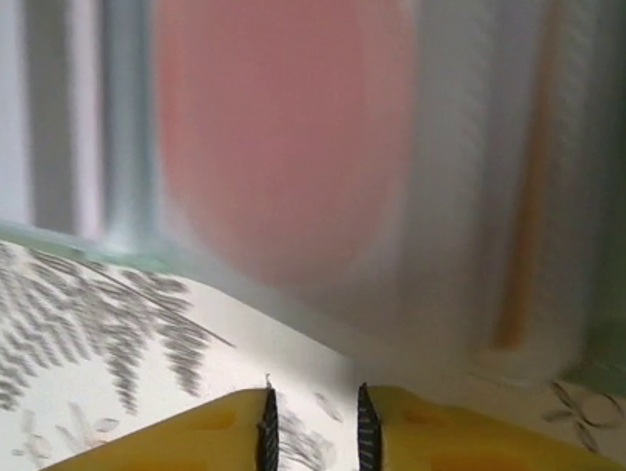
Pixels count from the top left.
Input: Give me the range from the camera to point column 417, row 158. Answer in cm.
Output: I'd estimate 8.1 centimeters.
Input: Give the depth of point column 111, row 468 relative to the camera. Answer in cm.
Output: It's roughly 6.9 centimeters from the lens.
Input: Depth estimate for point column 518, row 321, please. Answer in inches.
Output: It's about 3.4 inches away.
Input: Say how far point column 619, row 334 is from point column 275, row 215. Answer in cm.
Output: ~5.1 centimeters
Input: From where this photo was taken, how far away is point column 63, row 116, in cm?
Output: About 10.7 centimeters from the camera.
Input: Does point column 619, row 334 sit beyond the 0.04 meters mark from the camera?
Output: yes
